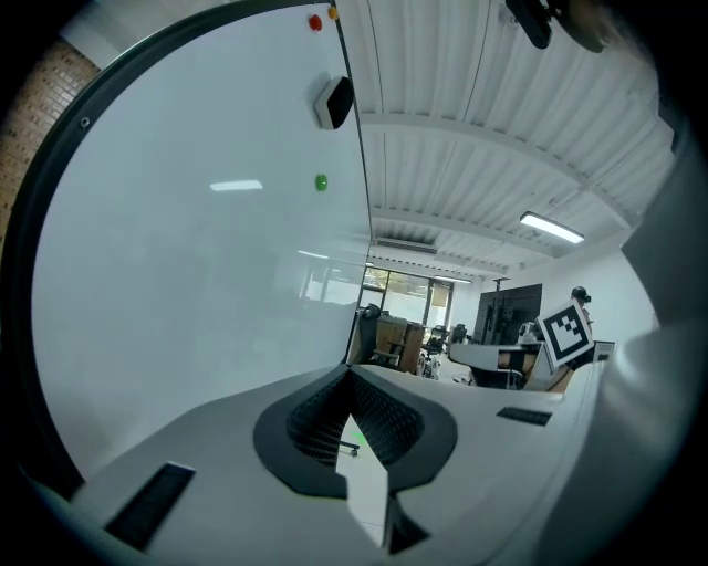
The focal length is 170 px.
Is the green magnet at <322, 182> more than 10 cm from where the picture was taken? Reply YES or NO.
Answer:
YES
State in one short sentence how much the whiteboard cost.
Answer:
The photo can't show what the whiteboard cost.
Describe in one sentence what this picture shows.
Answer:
A fisheye view from a gripper shows a large whiteboard with a few small colored pieces and a black-and-white block on it, beside a bright room with desks, a white ribbed ceiling and a black-and-white square marker.
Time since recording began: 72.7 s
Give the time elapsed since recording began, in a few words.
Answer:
72.7 s
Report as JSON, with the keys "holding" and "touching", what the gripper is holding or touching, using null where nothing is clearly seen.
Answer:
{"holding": null, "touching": null}
